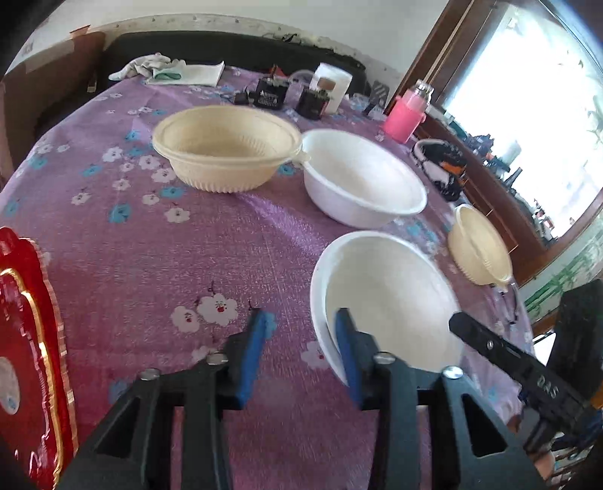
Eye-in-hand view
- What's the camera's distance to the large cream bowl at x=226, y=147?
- Looks like 9.5 in.
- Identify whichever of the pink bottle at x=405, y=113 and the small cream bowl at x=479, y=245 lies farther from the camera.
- That's the pink bottle.
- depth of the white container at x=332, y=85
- Its depth is about 14.3 in.
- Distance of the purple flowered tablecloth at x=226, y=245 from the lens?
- The depth is 6.8 in.
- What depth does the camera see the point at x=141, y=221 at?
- Somewhere near 6.1 in.
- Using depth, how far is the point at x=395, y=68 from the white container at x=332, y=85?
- Looks like 65.2 in.
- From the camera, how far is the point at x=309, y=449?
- 4.1 in from the camera.
